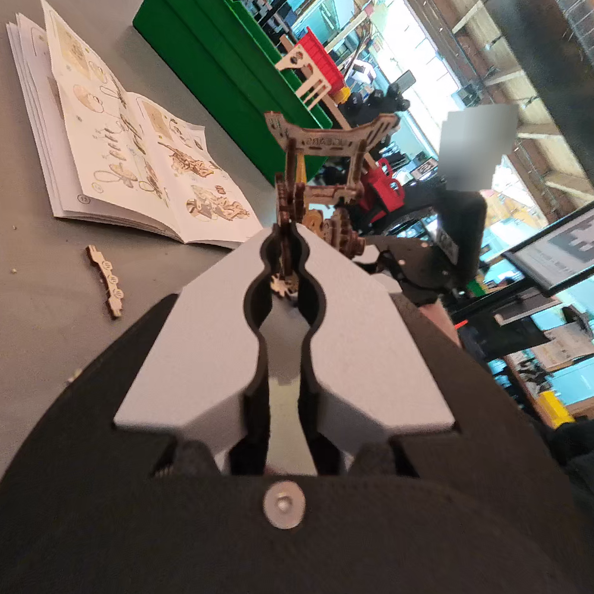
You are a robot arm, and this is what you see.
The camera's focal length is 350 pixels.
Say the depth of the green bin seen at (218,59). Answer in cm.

About 38.5 centimetres

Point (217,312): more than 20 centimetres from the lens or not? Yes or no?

No

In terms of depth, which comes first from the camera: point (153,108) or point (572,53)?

Point (153,108)

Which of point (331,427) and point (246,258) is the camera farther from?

Point (246,258)

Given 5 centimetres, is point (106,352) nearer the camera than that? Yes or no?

No

